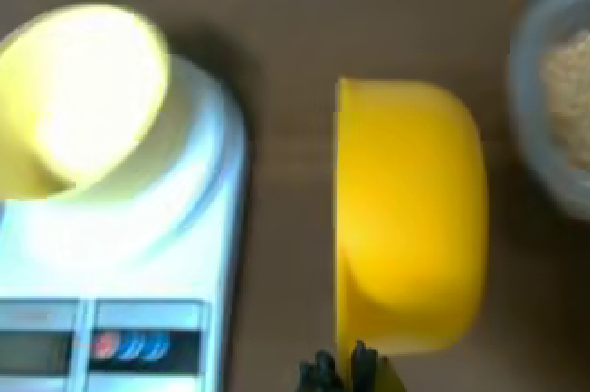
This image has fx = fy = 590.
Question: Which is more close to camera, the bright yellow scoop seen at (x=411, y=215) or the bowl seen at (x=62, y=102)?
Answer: the bright yellow scoop

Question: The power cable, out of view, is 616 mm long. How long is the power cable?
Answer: 616 mm

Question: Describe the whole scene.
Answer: A yellow bowl-like container is tipped on its side at the tip of a dark gripper, above a brown surface. On the left, a pale yellow cup-shaped container sits on a white scale with a display and buttons. At the right edge is part of a clear container holding pale, grainy contents.

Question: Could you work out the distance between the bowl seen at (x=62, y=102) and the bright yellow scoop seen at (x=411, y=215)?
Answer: Estimated: 29.8 cm.

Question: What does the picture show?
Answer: A gripper holds a tipped yellow container between a white scale and a clear container of pale grains.

